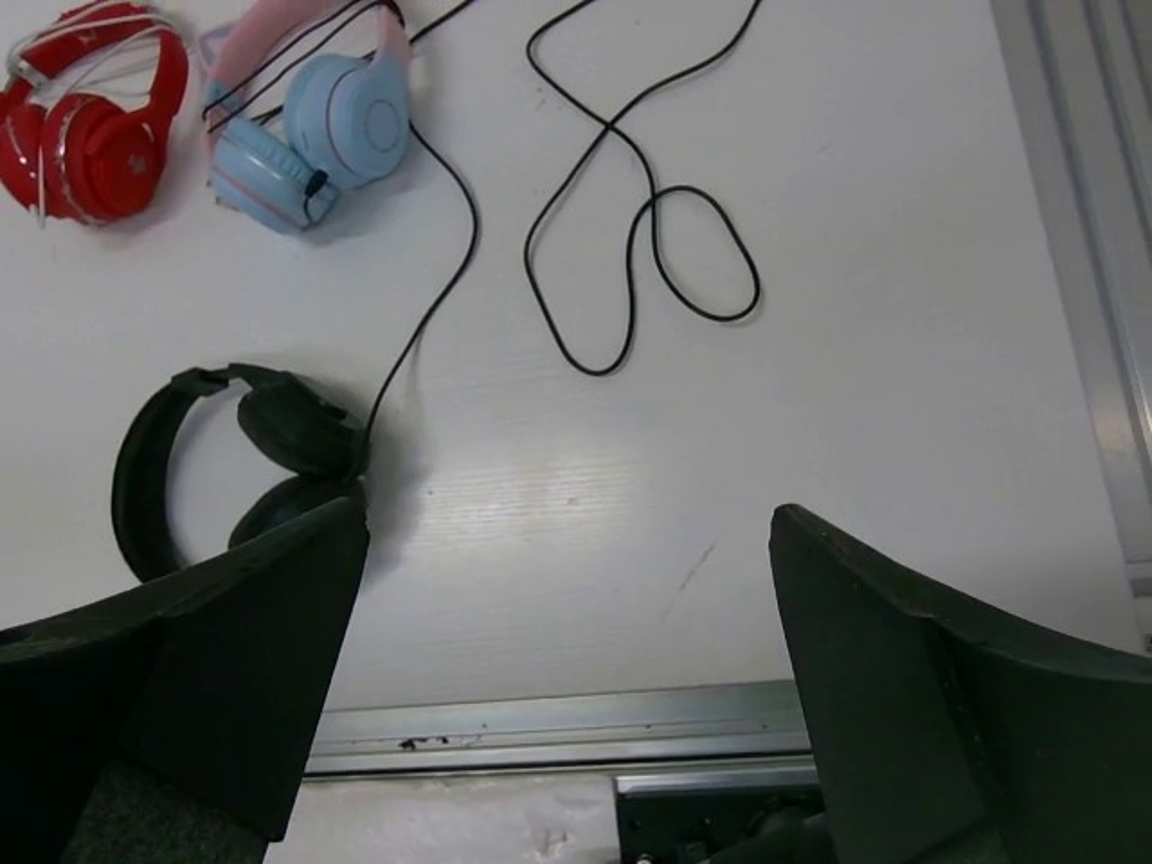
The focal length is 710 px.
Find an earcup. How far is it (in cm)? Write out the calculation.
Location: (261, 179)
Endpoints: (247, 211), (291, 149)
Apparent size = sqrt((291 - 247)^2 + (211 - 149)^2) = 76 px
Real size ≈ 5.2 cm
Distance = focal length * real size / apparent size = 710 * 5.2 / 76 = 48.6 cm
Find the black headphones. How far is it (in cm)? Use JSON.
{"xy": [310, 436], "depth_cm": 43.1}
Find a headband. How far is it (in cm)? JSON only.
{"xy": [249, 36], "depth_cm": 54.4}
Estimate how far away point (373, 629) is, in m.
0.47
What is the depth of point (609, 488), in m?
0.45
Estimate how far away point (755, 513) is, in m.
0.42
